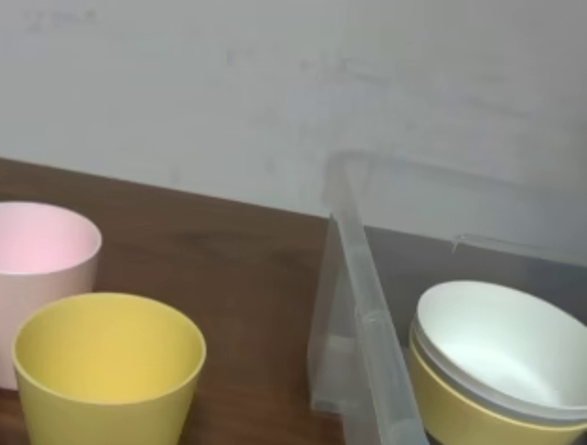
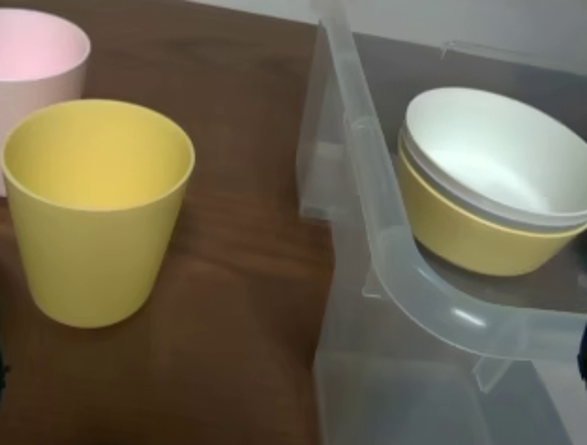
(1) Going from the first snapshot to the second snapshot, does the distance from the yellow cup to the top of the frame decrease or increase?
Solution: Decrease.
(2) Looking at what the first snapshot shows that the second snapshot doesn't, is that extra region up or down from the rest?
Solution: Up.
